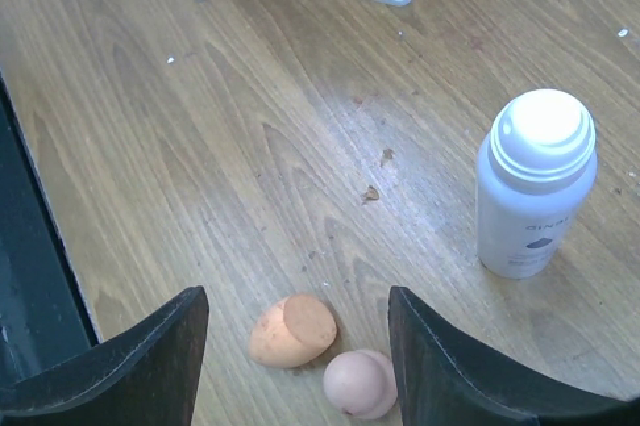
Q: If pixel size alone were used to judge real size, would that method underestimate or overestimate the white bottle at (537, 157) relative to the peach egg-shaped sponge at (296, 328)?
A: overestimate
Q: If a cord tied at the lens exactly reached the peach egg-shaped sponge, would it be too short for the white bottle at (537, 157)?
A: no
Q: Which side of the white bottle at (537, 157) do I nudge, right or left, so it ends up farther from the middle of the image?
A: left
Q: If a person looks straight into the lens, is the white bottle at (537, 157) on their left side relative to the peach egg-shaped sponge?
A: yes
